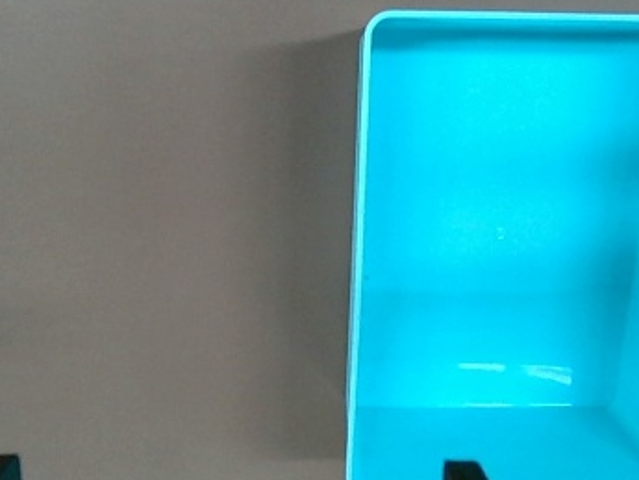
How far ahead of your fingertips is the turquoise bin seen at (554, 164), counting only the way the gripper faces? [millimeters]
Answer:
around 371 millimeters
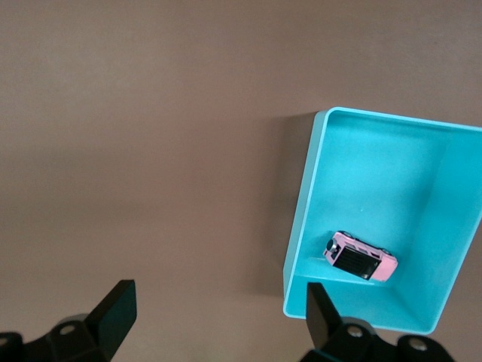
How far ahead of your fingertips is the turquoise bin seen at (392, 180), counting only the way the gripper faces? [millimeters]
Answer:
around 320 millimeters
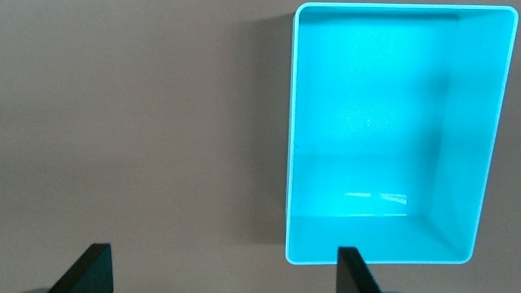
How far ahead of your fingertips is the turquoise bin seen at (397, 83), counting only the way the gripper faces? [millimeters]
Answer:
around 368 millimeters
